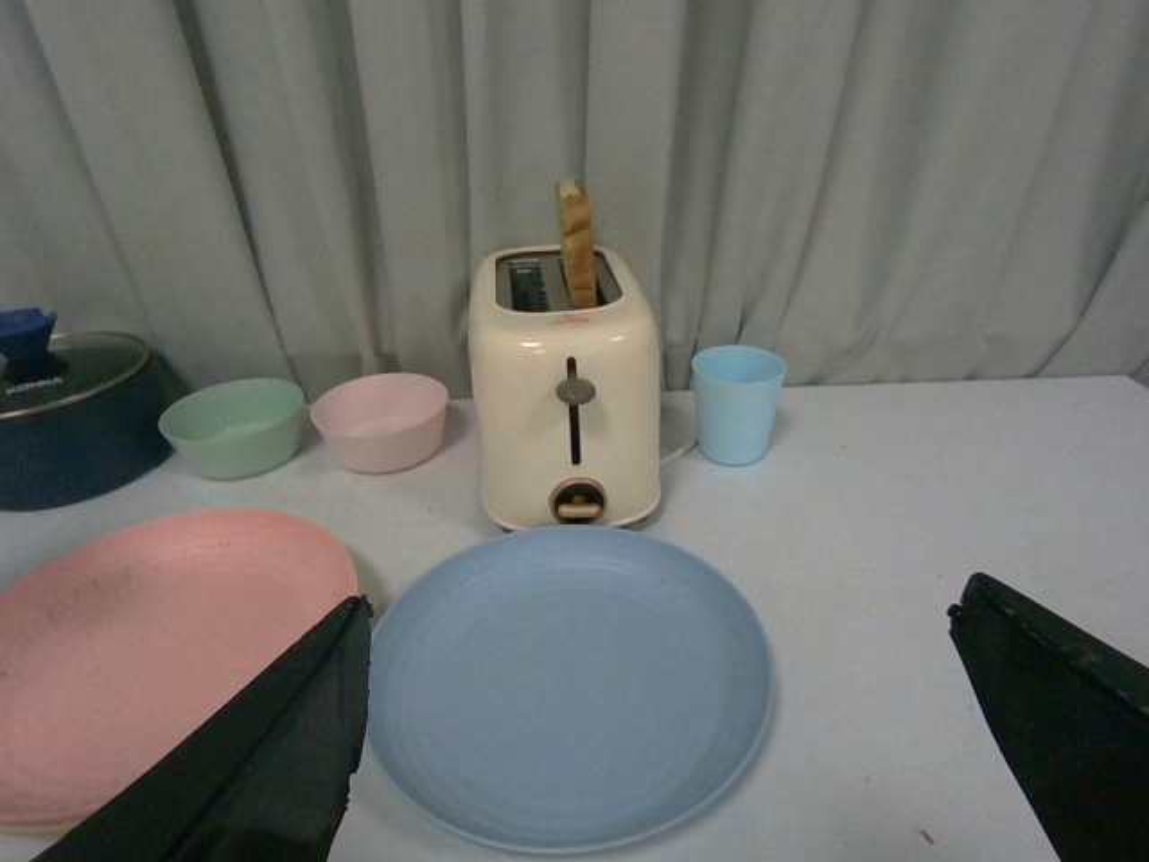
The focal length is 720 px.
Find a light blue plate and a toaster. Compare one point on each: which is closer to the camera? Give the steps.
Light blue plate: at (571, 681), depth ≈ 40.7 cm
Toaster: at (564, 376), depth ≈ 45.2 cm
Depths: 40.7 < 45.2
Answer: light blue plate
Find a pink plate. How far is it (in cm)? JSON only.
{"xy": [137, 633], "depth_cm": 44.4}
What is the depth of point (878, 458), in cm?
60.9
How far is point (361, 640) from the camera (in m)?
0.099
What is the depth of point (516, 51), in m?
0.531
